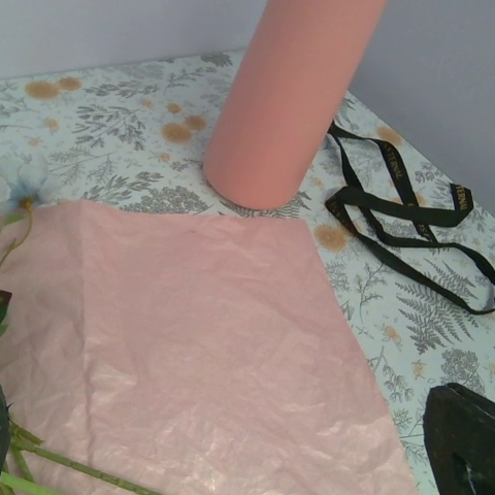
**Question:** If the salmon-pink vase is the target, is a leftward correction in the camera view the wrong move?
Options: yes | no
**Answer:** yes

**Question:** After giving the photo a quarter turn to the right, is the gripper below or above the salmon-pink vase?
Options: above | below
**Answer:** above

